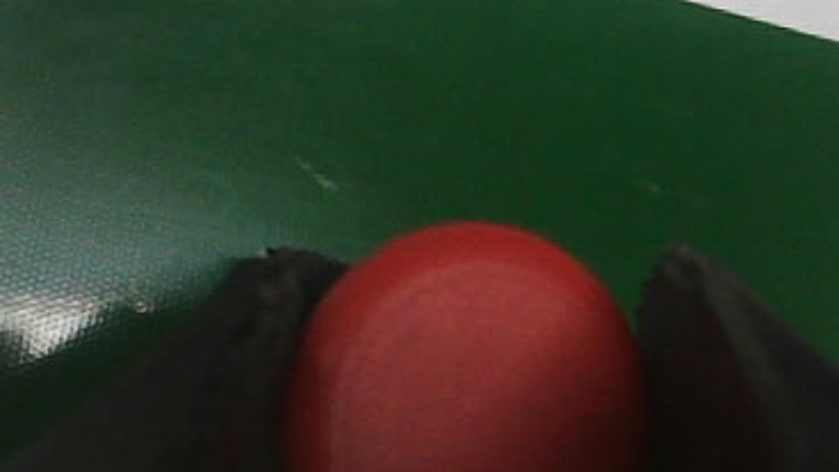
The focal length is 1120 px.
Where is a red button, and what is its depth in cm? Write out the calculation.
Location: (466, 413)
Edges: (283, 429), (641, 429)
Apparent size = 641 − 283 = 358 px
Actual size ≈ 3.6 cm
Distance from the camera = focal length × actual size ÷ apparent size = 1120 × 3.6 ÷ 358 = 11.3 cm
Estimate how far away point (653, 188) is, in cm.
21.0
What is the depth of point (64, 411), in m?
0.162
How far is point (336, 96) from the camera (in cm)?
18.9
